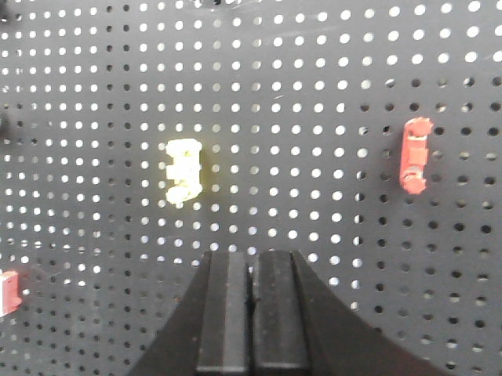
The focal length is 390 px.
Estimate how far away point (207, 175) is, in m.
0.314
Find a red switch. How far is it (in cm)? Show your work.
Pixel: (413, 153)
Edges: (410, 193), (419, 116)
Apparent size = sqrt((419 - 410)**2 + (193 - 116)**2) = 78 px
True size ~ 5.1 cm
Depth = focal length * true size / apparent size = 390 * 5.1 / 78 = 25.5 cm
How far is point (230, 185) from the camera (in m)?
0.308
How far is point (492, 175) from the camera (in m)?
0.259
